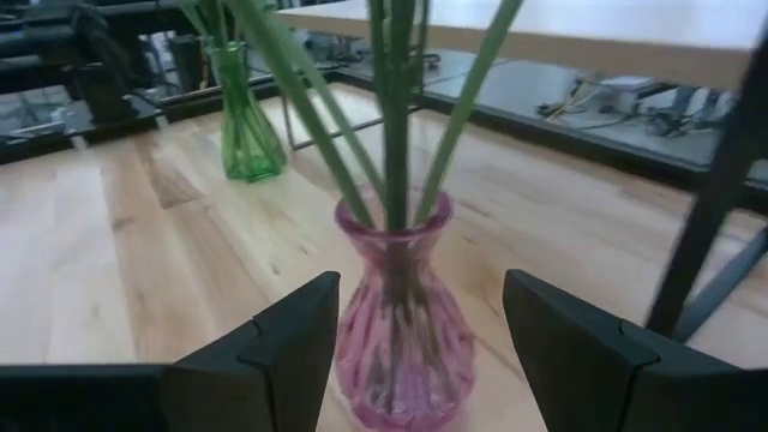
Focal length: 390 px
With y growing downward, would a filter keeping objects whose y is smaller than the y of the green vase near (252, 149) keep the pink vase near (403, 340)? No
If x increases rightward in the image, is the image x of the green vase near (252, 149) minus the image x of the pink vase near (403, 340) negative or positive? Negative
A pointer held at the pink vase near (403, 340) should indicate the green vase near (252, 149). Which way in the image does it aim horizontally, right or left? Left
